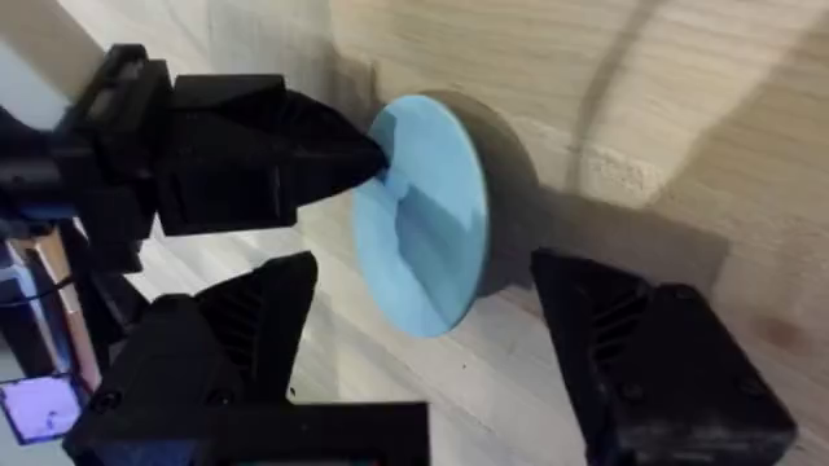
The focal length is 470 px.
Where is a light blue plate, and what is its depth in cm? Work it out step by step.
Pixel: (421, 207)
Opposite edges: (421, 96), (421, 335)
Size in the image = 335 - 96 = 239 px
Real size ~ 11.1 cm
Distance from the camera = focal length * real size / size in the image = 470 * 11.1 / 239 = 21.8 cm
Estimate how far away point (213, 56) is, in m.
0.34
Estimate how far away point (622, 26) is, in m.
0.17
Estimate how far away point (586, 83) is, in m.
0.18
